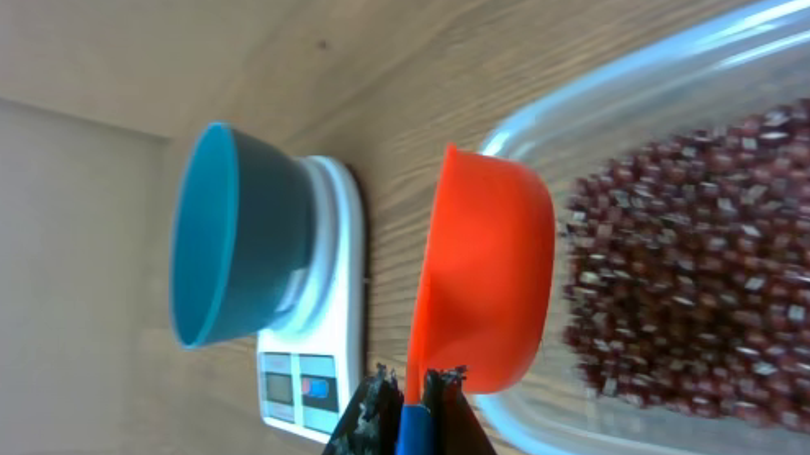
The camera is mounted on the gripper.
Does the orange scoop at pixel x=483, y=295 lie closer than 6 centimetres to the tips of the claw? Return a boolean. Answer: True
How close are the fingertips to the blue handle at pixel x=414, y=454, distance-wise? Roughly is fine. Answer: 3 centimetres.
